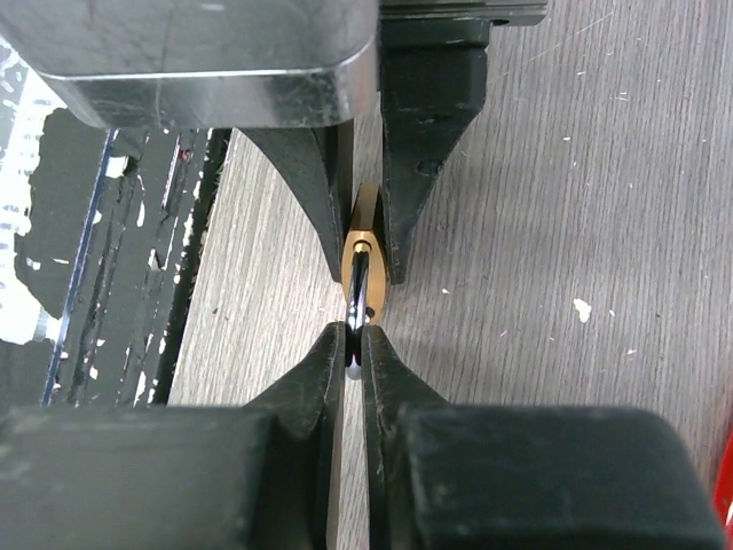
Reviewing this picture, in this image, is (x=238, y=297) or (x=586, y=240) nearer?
(x=586, y=240)

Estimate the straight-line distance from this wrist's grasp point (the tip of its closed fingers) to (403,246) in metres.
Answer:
0.043

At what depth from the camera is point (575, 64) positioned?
0.725ft

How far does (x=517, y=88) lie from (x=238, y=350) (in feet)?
0.631

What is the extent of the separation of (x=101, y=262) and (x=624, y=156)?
0.275 meters

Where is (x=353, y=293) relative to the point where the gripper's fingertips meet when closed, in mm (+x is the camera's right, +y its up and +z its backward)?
(0, 13, -1)

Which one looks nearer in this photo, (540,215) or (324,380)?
(324,380)

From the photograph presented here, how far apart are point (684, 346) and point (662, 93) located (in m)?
0.120

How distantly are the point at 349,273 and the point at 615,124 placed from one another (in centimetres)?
15.1

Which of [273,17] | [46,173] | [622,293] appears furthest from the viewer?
[46,173]

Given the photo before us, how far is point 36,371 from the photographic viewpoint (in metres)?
0.242

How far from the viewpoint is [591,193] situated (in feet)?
0.696

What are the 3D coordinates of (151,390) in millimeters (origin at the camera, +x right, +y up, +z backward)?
(-109, -57, -233)

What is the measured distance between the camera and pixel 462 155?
224 mm

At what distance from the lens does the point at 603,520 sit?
0.029 m

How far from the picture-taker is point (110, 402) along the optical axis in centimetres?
23.6

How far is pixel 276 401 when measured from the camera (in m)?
0.082

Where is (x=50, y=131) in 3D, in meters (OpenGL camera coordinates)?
(-0.181, 0.087, -0.260)

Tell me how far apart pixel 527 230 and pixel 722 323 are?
92mm

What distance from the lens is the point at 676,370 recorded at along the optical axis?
0.645 feet

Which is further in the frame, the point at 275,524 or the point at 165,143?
the point at 165,143

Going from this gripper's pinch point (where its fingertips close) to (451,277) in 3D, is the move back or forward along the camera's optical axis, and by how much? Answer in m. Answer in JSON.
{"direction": "forward", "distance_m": 0.068}

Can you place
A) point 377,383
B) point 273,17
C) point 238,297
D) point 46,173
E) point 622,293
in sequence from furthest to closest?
point 46,173 > point 238,297 > point 622,293 > point 377,383 > point 273,17

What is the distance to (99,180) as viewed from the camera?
0.824 feet

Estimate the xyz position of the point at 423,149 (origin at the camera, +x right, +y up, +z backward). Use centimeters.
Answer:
(1.7, 3.6, -12.3)

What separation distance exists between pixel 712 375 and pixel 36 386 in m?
0.333

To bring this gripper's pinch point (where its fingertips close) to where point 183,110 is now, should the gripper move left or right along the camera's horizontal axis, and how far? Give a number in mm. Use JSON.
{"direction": "left", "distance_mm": 20}
